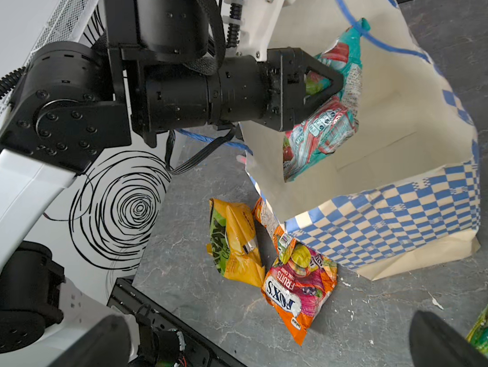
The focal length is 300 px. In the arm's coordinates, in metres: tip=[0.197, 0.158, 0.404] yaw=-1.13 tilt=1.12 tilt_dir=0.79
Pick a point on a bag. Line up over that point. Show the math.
Bag: at (381, 206)
Going straight down, the gripper lands at: (442, 340)
Offset right in the picture ≈ 0.009 m (as if seen from straight overhead; perspective puts the point's pixel left of the landing spot)
Offset up in the picture ≈ 0.089 m
Picture right, in the arm's axes = (cos(yaw), sin(yaw)) = (cos(-1.13), sin(-1.13)) = (0.427, -0.904)
Picture up, in the arm's axes = (-sin(yaw), cos(yaw)) = (0.904, 0.427)
Move = offset right · picture right + offset up · picture up = 0.009 · (0.427, -0.904) + 0.089 · (0.904, 0.427) = (0.084, 0.030) m
New position = tip + move = (0.197, 0.158) + (0.084, 0.030) = (0.281, 0.188) m
Length of the move = √(0.084² + 0.030²) = 0.089 m
Lined up before moving (within 0.02 m)? 0.089 ≥ 0.02, so no
